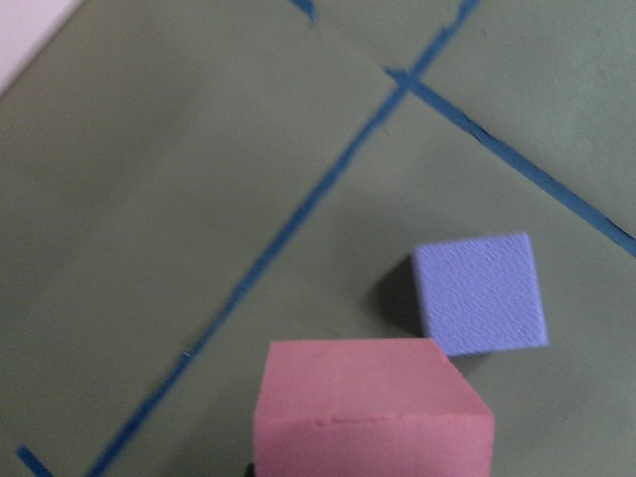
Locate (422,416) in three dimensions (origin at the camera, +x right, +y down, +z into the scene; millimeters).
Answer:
(22, 38, 98)

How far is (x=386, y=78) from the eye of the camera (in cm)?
32.6

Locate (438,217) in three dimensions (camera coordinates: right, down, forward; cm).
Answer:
(8.2, -1.4, 31.4)

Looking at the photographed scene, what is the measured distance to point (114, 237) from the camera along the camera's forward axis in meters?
0.348

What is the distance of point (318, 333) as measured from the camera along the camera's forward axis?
1.053 ft

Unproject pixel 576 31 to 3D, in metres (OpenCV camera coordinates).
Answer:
(0.174, -0.139, 0.309)

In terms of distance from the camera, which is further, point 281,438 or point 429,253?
point 429,253

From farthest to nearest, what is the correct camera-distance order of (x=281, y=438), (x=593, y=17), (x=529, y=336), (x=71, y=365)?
1. (x=71, y=365)
2. (x=593, y=17)
3. (x=529, y=336)
4. (x=281, y=438)

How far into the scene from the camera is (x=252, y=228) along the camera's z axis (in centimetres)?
33.3

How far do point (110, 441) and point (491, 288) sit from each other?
28.8 cm

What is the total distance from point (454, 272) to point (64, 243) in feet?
0.951

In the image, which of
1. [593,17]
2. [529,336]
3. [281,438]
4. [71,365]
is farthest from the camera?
[71,365]

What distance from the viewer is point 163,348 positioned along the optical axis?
0.336 metres

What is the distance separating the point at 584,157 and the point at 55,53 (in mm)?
403

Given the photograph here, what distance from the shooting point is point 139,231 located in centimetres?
34.6

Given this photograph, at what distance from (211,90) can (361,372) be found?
28.4cm

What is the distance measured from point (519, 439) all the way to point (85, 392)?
30.7cm

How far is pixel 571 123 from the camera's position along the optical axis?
0.305 metres

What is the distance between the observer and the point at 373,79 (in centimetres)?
32.7

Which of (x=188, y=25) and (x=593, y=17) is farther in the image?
(x=188, y=25)

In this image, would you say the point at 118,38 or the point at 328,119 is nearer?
the point at 328,119

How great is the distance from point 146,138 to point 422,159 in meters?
0.207

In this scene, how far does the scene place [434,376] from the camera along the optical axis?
115 mm
